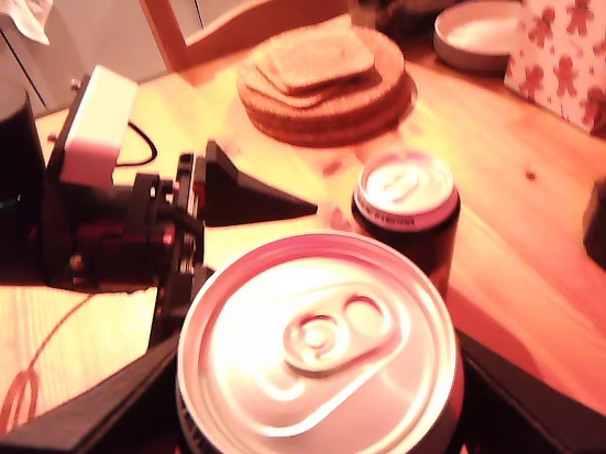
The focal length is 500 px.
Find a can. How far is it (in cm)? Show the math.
Pixel: (320, 369)
Opposite edges: (177, 366), (461, 366)
Apparent size = 461 − 177 = 284 px
True size ≈ 5.3 cm
Distance from the camera = focal length × true size / apparent size = 500 × 5.3 / 284 = 9.3 cm
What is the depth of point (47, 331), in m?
0.388
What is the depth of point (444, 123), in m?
0.506
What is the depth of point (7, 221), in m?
0.247
